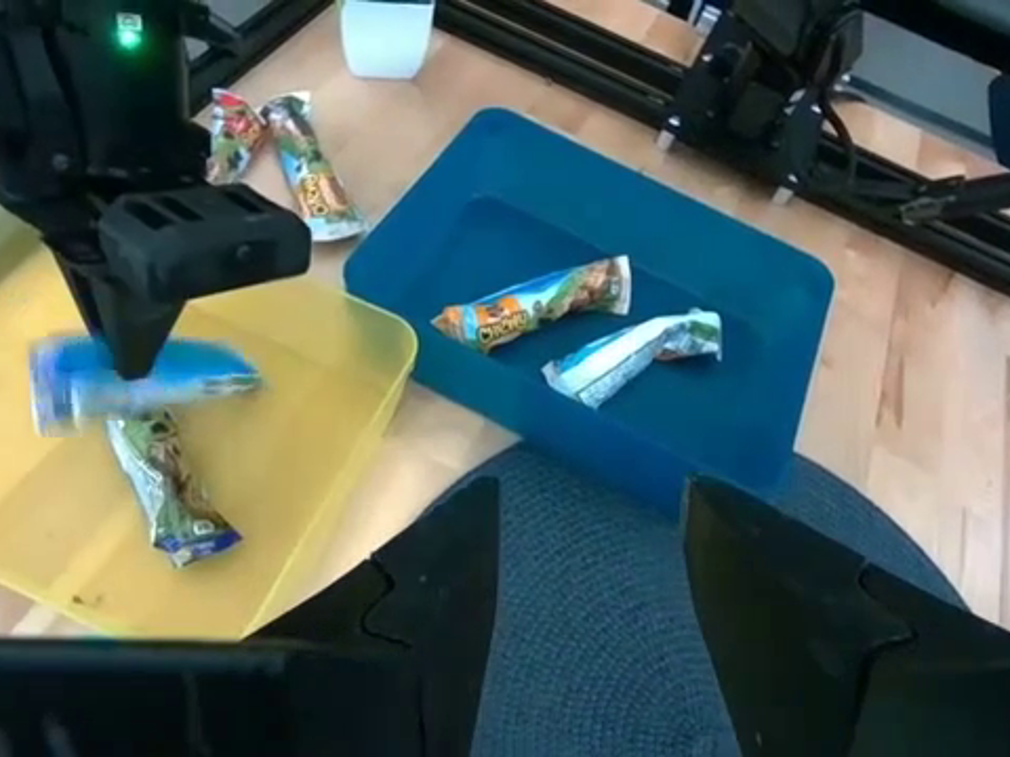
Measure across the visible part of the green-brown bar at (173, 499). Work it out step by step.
Physical span ≈ 7.9 cm
Edge pixels: (128, 419), (204, 555)
Span in the image = √((204 − 128)² + (555 − 419)²) = 156 px
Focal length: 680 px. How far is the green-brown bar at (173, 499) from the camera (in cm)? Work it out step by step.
Distance = focal length × physical span ÷ span in the image = 680 × 7.9 ÷ 156 = 34.4 cm
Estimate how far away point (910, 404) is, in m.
0.479
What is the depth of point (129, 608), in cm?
31.7
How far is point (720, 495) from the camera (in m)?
0.095
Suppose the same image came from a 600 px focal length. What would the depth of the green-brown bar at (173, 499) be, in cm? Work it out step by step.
Distance = focal length × physical span ÷ span in the image = 600 × 7.9 ÷ 156 = 30.4 cm
